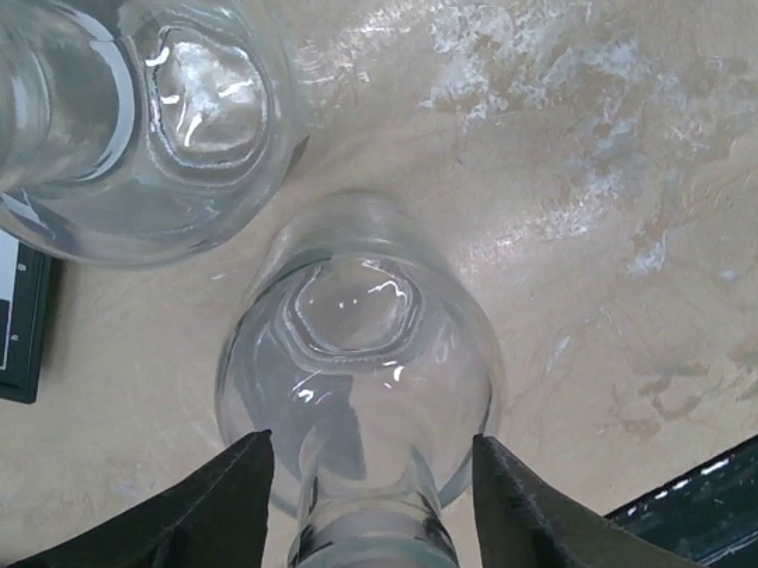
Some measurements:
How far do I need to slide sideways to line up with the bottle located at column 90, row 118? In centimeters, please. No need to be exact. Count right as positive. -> -5
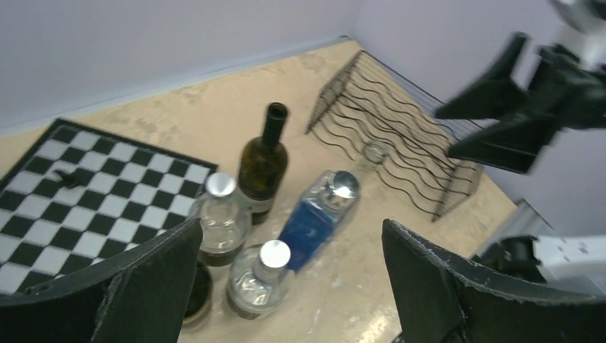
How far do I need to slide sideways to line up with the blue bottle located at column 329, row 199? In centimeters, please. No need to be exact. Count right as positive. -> 3
